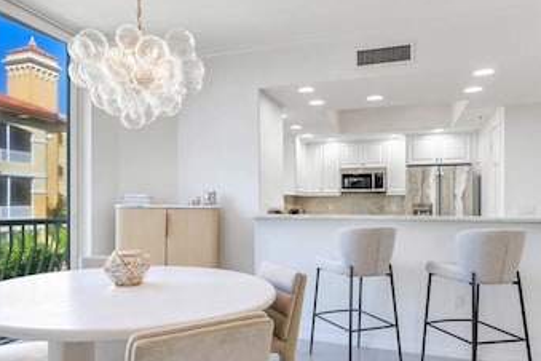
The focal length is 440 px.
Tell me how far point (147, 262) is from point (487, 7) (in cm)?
302

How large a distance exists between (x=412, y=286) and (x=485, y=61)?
179cm

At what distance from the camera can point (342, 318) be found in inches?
139

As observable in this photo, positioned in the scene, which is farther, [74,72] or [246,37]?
[246,37]

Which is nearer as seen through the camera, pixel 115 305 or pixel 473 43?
pixel 115 305

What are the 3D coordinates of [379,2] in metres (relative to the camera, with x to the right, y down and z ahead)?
(0.75, -1.24, 3.27)

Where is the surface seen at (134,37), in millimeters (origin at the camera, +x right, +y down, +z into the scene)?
(-666, -684, 2141)

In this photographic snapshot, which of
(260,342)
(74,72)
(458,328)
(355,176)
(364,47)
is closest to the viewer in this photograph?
(260,342)

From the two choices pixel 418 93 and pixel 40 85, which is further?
pixel 418 93

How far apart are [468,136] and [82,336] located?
583 centimetres

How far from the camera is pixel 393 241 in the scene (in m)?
2.95

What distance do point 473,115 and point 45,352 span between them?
16.4 feet

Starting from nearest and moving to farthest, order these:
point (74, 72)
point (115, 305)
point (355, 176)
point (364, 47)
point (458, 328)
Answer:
point (115, 305) → point (74, 72) → point (458, 328) → point (364, 47) → point (355, 176)

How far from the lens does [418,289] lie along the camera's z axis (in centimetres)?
333

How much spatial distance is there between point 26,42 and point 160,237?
6.11 feet

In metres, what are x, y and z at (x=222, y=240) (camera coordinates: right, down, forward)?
(-0.46, 0.57, 4.04)

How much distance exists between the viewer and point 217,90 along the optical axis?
13.7 ft

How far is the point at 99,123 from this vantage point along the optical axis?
12.7 feet

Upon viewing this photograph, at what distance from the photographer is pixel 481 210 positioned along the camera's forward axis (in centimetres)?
573

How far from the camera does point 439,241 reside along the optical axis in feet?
10.9

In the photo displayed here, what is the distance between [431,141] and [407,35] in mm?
2678

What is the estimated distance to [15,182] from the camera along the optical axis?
3.20m

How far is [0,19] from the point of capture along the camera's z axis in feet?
10.4
